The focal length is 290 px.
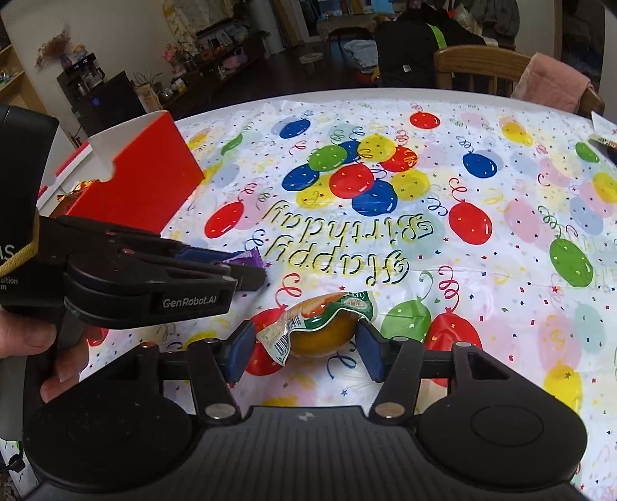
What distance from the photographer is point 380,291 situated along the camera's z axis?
0.638 ft

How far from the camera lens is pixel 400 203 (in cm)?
23.8

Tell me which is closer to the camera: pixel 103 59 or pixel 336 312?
pixel 336 312

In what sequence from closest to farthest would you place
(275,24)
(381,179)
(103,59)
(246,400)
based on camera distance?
(246,400), (381,179), (103,59), (275,24)

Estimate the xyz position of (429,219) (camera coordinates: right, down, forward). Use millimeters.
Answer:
(102, -31, 219)

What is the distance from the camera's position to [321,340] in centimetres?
12.8

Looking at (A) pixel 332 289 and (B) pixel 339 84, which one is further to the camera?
(B) pixel 339 84

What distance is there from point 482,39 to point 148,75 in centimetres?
284.3

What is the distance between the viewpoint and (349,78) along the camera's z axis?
2229 mm

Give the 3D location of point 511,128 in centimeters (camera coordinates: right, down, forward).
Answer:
(26.1, -16.2, 26.8)

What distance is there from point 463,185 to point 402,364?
219mm

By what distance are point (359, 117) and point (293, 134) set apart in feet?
0.29

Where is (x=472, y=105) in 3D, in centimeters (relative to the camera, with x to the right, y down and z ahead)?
(23.8, -21.6, 31.7)

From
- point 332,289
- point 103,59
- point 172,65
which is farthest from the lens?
point 172,65

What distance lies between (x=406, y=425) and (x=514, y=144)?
0.34 metres

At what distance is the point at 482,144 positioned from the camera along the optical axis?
26.2 centimetres

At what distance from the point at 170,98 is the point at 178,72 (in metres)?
0.52

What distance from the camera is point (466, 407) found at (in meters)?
0.05

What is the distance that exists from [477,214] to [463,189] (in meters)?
0.03

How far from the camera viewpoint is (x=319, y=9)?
324.7 centimetres

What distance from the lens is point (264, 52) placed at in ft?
11.30

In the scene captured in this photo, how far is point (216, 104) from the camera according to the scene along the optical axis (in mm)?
2673

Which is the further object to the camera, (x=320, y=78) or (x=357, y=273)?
(x=320, y=78)
